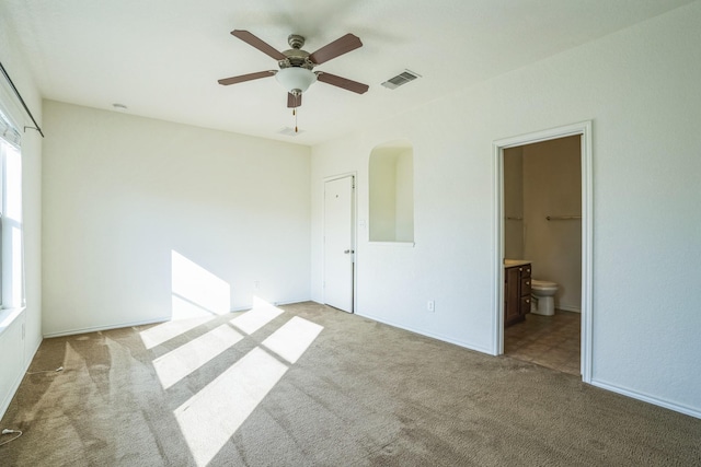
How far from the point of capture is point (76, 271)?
3.99m

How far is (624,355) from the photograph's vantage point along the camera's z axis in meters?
2.54

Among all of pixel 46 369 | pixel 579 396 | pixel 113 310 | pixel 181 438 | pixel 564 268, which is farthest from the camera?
pixel 564 268

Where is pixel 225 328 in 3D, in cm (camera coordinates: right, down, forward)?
(-157, 119, 425)

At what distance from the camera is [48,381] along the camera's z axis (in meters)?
2.75

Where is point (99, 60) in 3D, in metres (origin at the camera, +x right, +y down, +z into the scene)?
(-2.18, -1.50, 2.95)

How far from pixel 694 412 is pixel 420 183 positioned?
9.49 ft

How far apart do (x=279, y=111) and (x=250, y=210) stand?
1756mm

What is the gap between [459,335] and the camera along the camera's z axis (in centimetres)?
362

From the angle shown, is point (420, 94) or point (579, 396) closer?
point (579, 396)

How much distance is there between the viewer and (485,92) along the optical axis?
335 cm

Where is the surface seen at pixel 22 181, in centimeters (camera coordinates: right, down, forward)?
(-273, -44, 283)

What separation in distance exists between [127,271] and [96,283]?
33 centimetres

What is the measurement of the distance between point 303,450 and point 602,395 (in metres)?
2.22

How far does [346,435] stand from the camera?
80.0 inches

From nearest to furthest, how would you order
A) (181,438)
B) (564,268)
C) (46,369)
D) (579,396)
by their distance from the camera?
(181,438) < (579,396) < (46,369) < (564,268)

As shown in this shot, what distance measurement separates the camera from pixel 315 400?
2447mm

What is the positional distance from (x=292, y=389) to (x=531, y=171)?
16.5ft

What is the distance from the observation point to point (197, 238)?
4793mm

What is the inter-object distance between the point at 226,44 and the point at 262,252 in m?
3.29

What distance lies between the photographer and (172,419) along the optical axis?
2.21 metres

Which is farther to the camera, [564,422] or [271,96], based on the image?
[271,96]

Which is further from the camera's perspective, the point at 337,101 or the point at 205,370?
the point at 337,101
